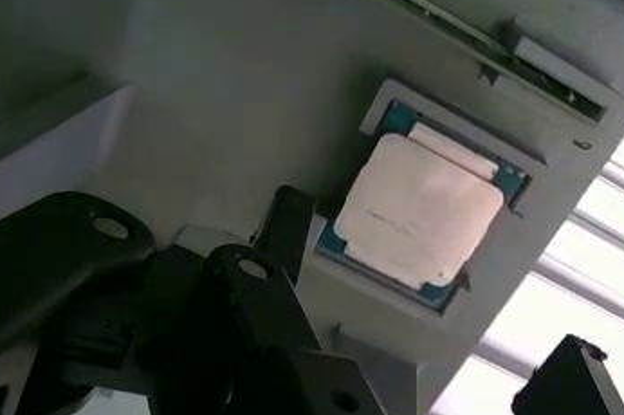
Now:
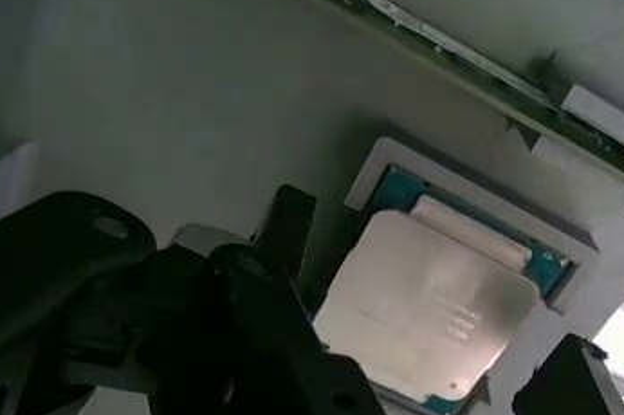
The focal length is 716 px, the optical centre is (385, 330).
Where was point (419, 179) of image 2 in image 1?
[414, 111]
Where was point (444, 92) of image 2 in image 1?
[433, 48]
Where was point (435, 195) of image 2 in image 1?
[426, 123]
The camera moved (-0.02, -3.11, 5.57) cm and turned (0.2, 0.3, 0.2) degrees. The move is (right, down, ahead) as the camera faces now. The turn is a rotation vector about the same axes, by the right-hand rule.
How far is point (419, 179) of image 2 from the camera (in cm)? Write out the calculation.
In image 1: (414, 111)
Lens distortion: small
Without the rotation = (414, 111) rotated by (-0.2, -0.3, -0.2) degrees = (409, 114)
Parallax in y = 114 − 179 = -65 px
Pixels from centre = 114 − 330 = -216 px
Depth = (focal length × move down − pixels from centre × move ahead) ÷ parallax = (716 × (-3.11) − (-216) × 5.57) ÷ (-65) = (-2226.76 − (-1203.12)) ÷ (-65) = -1023.64 ÷ (-65) = 15.7 cm
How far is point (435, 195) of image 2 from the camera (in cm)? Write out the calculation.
In image 1: (426, 123)
Lens distortion: small
Without the rotation = (426, 123) rotated by (-0.2, -0.3, -0.2) degrees = (421, 126)
Parallax in y = 126 − 195 = -69 px
Pixels from centre = 126 − 330 = -204 px
Depth = (focal length × move down − pixels from centre × move ahead) ÷ parallax = (716 × (-3.11) − (-204) × 5.57) ÷ (-69) = (-2226.76 − (-1136.28)) ÷ (-69) = -1090.48 ÷ (-69) = 15.8 cm
